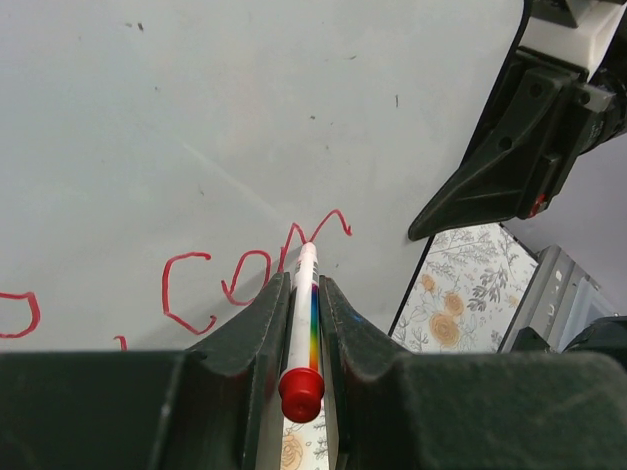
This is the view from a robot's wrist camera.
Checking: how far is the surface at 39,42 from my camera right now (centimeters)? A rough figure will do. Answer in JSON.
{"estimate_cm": 10}
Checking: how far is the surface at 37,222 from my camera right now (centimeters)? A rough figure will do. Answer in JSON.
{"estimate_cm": 13}
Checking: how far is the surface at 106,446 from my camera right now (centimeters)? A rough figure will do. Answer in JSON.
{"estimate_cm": 3}
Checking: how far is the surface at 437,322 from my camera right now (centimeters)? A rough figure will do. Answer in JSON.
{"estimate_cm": 43}
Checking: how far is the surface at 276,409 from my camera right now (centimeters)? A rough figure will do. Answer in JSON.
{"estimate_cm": 8}
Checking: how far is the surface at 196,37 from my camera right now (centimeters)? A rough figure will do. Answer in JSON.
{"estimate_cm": 12}
